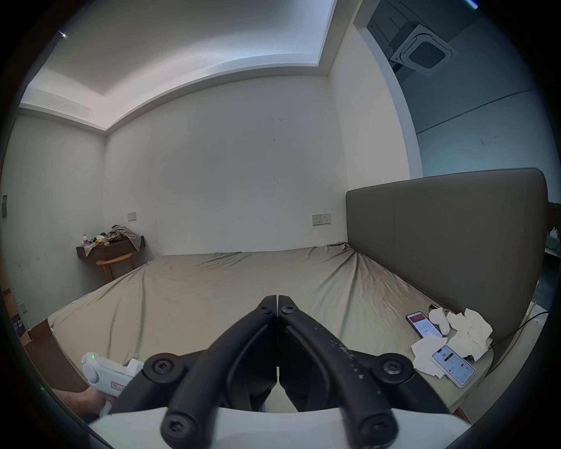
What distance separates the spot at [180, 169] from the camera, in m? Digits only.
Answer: 1.46
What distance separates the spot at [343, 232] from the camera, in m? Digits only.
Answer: 1.54
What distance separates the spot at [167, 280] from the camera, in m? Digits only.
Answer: 0.93
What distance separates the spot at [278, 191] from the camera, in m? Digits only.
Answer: 1.50
